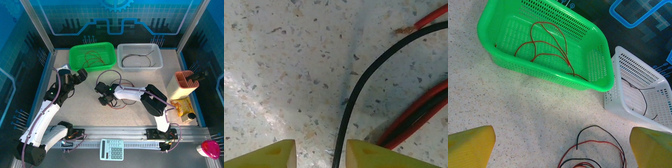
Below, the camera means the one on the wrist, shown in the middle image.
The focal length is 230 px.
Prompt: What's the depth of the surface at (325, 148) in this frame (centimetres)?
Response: 11.9

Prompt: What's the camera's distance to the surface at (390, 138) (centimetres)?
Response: 11.5

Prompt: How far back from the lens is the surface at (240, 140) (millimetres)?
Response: 120

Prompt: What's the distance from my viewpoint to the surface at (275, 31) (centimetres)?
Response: 10.8

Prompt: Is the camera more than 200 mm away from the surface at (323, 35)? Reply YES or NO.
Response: NO

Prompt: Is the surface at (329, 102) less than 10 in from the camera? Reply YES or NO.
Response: YES

